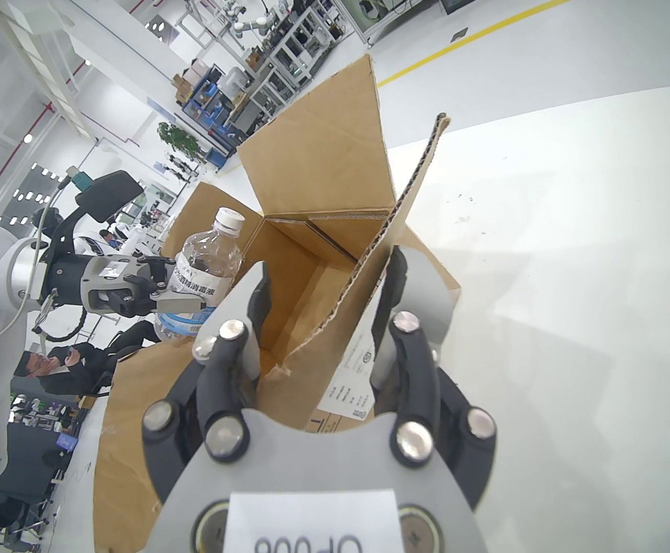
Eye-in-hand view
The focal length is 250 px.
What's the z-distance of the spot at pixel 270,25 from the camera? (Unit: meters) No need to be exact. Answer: 4.0 m
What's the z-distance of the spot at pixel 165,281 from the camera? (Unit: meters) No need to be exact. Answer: 0.3 m
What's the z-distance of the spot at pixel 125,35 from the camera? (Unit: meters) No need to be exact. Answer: 4.1 m
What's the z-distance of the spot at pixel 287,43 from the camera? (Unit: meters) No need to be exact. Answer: 4.2 m
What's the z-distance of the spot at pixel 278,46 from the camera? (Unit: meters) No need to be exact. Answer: 4.0 m
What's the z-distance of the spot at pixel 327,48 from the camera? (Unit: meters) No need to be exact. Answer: 4.4 m
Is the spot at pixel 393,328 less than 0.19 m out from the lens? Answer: yes
